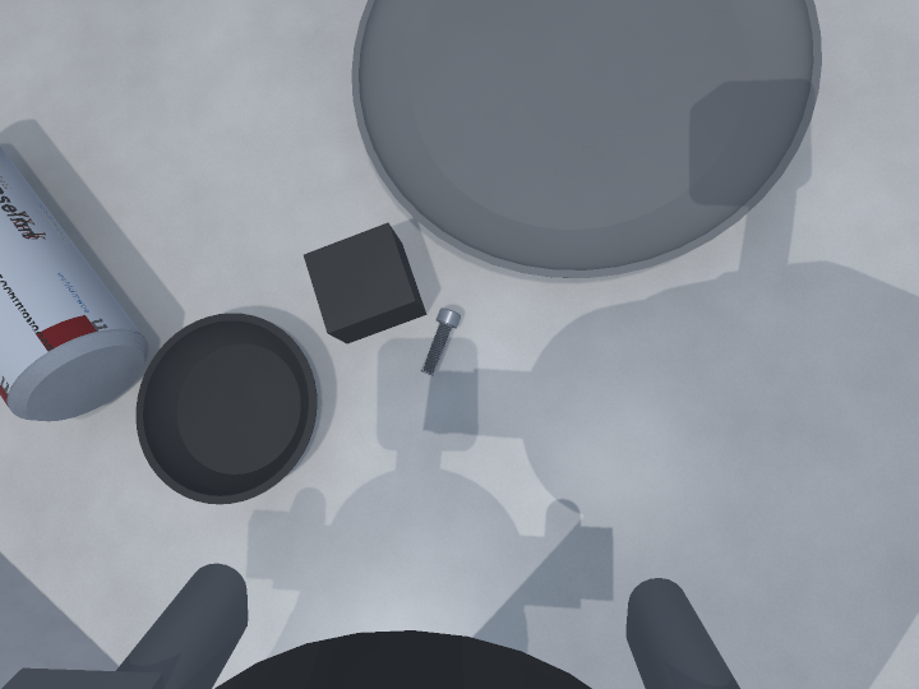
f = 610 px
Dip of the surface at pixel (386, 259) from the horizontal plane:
0°
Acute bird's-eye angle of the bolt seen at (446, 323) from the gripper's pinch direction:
71°
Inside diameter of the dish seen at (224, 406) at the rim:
71 millimeters
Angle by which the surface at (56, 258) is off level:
66°
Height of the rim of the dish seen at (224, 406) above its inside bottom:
11 millimeters
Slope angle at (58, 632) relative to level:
90°
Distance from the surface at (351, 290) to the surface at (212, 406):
82 millimeters
